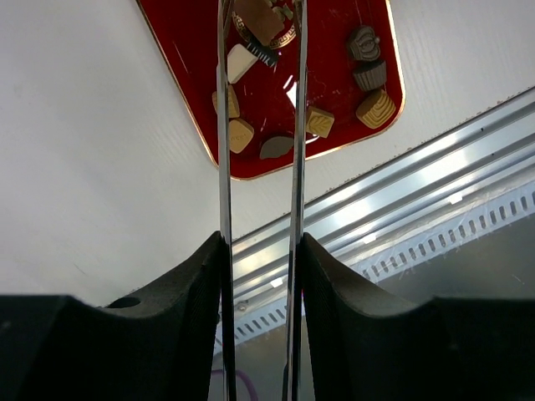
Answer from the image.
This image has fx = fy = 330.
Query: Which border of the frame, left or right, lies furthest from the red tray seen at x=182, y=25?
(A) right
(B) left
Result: A
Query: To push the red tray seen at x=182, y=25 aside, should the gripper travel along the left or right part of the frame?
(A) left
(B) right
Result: A
